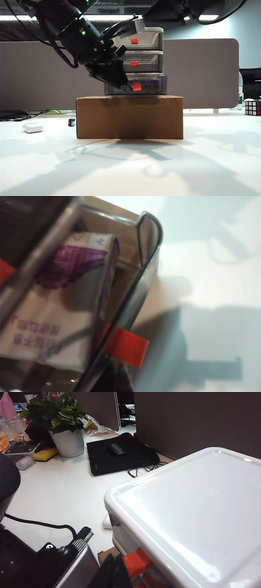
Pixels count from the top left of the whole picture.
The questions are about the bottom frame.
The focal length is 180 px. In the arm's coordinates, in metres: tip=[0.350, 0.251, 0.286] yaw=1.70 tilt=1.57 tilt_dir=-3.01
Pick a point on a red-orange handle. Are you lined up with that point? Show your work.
Red-orange handle: at (136, 563)
Where the gripper would land, going straight down: (118, 580)
Gap right in the picture ≈ 0.009 m
Gap up in the picture ≈ 0.025 m
Picture right, in the arm's axes = (cos(yaw), sin(yaw)) = (cos(1.70), sin(1.70)) = (-0.129, 0.992)
Picture up, in the arm's axes = (-sin(yaw), cos(yaw)) = (-0.992, -0.129)
Move = gap right × picture right + gap up × picture up = 0.009 × (-0.129, 0.992) + 0.025 × (-0.992, -0.129) = (-0.026, 0.006) m
Goal = tip + move = (0.350, 0.251) + (-0.026, 0.006) = (0.324, 0.257) m
Distance to move = √((-0.026)² + 0.006²) = 0.027 m
Lined up (within 0.02 m)? 0.027 ≥ 0.02, so no
